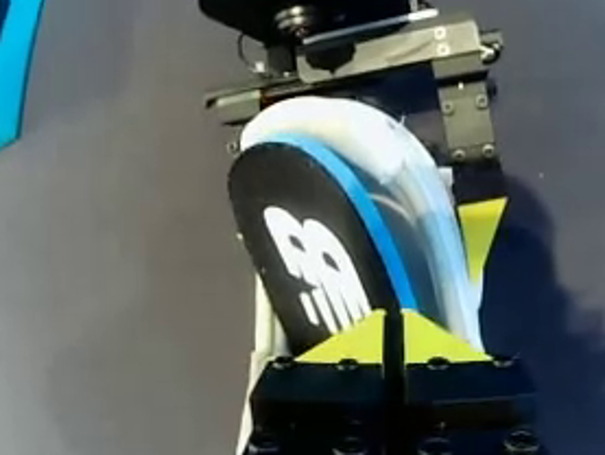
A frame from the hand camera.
**Question:** When you look at this picture and think about how far things are from the camera, which would you say is nearer, the black insole at (317, 254) or pixel (603, 294)?
**Answer:** The black insole at (317, 254)

**Question:** Camera-to-pixel (577, 55) range? In cm, please.
**Answer:** Approx. 21.0 centimeters

**Question:** If I'm looking through this camera, how far away is pixel (143, 103)? In cm, please.
**Answer:** Approx. 31.2 centimeters

**Question:** Please determine how far apart the black insole at (317, 254) and pixel (7, 53) are. In cm, please.
**Answer:** Approx. 39.8 centimeters

